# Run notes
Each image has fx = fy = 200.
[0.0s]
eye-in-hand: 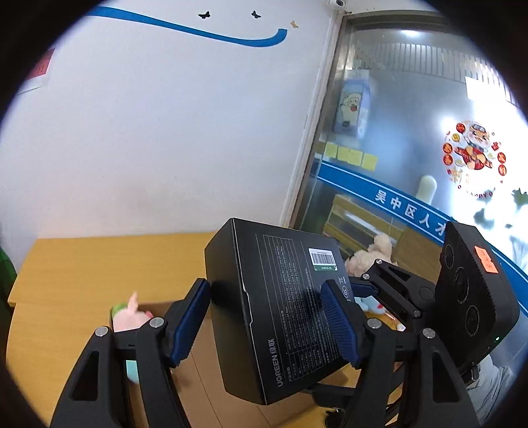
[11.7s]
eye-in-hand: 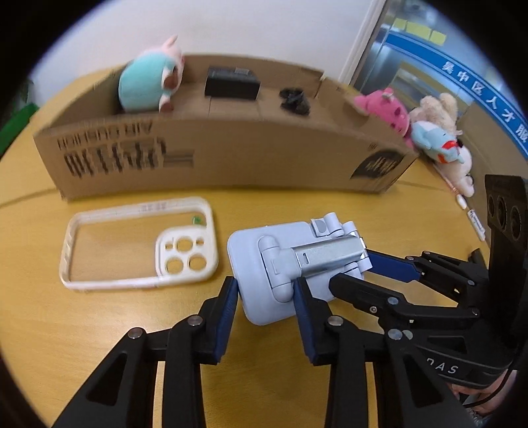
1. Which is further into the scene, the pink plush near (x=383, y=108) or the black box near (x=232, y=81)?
The pink plush
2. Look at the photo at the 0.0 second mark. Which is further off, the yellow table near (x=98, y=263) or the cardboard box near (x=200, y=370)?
The yellow table
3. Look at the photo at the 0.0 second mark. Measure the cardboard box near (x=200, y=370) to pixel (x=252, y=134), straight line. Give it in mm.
Around 852 mm
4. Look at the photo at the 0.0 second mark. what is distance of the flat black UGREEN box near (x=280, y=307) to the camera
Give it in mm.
Around 106 mm
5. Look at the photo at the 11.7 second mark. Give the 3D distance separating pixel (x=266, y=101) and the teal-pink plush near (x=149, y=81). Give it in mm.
Around 225 mm
